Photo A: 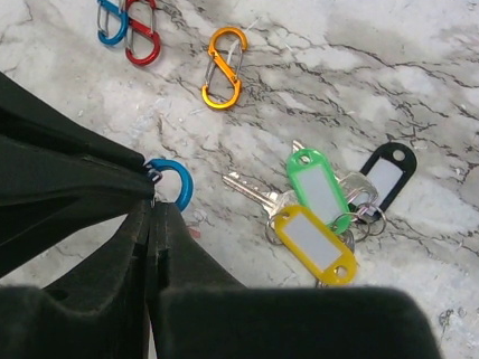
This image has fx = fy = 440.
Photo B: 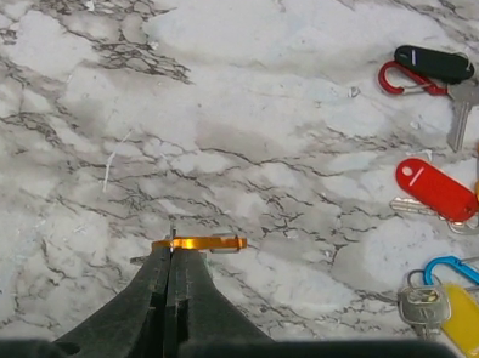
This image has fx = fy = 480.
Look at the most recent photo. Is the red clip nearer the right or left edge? right
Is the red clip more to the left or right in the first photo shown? left
